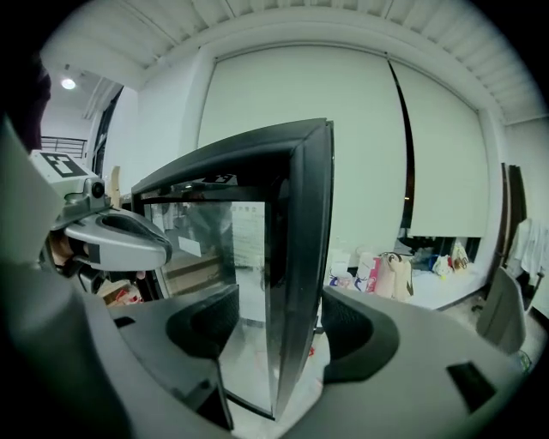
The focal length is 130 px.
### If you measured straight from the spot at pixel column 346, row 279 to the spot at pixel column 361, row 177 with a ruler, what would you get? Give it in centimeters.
About 74.3 cm.

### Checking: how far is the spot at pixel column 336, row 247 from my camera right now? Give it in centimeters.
About 92.3 cm.

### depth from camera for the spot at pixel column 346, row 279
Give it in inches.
About 30.4 in.

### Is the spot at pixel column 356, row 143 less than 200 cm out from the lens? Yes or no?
Yes.

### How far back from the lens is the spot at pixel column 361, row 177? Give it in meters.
About 0.839 m.

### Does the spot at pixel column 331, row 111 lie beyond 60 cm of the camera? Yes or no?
Yes.

